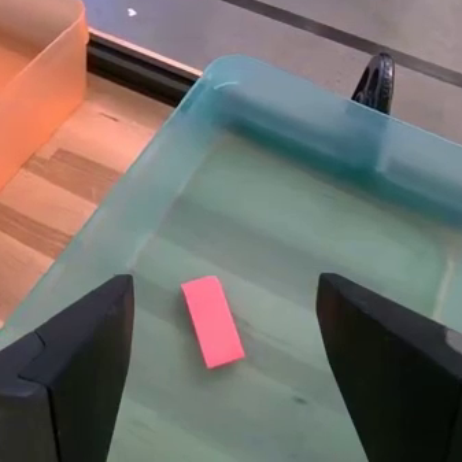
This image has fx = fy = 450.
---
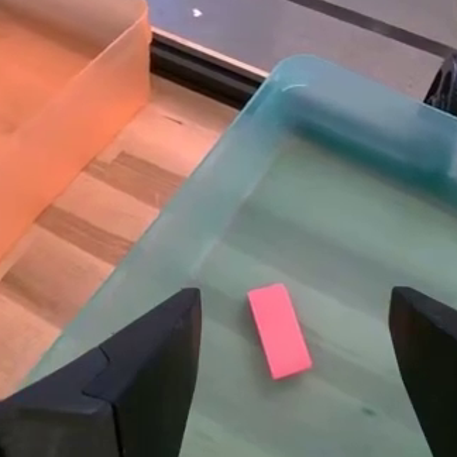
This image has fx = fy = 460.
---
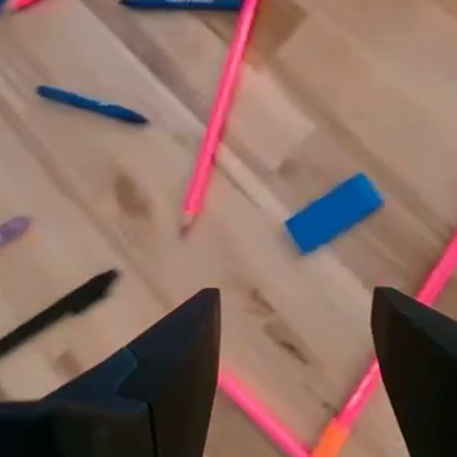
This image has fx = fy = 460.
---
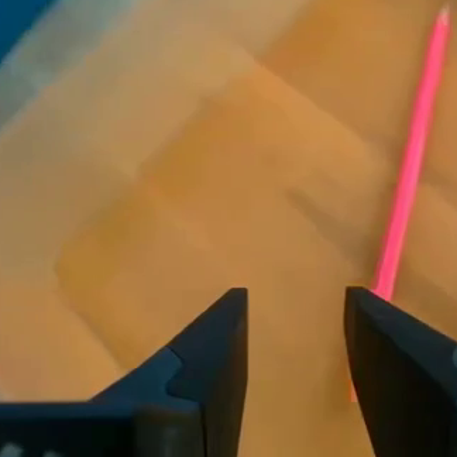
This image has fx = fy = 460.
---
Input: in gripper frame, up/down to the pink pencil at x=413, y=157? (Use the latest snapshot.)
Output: 1.4 centimetres up
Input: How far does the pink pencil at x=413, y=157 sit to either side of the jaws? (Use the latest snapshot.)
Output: 5.8 centimetres right
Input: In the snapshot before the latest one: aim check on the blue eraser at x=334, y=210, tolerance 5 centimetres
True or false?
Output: true
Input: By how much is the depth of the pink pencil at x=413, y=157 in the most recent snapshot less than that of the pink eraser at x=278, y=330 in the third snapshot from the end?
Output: 3.9 centimetres
